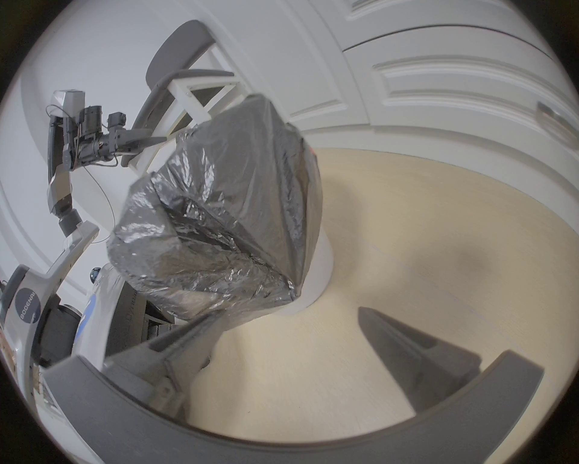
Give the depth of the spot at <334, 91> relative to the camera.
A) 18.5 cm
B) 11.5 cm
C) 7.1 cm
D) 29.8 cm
D)
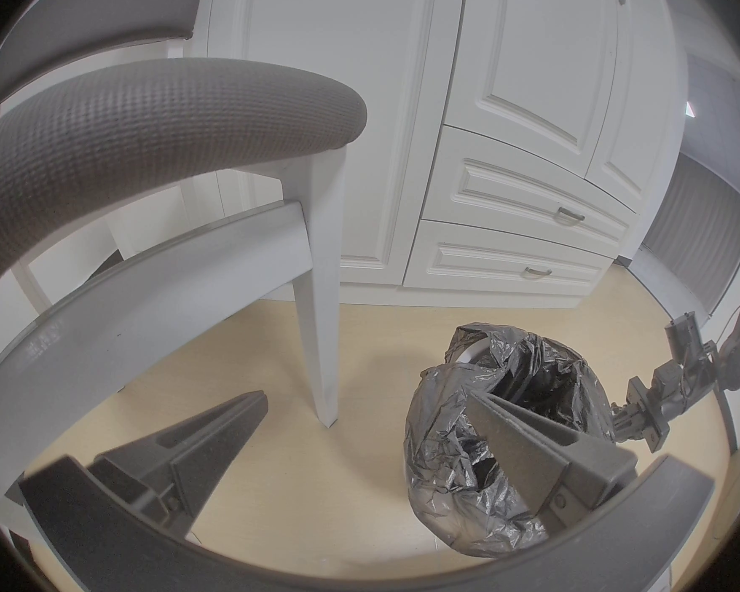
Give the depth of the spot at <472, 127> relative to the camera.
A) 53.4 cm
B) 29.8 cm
B)
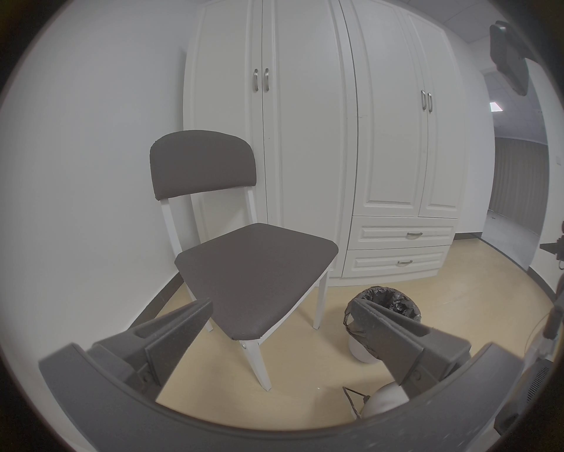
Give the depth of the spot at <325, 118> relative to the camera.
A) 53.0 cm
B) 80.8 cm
A)
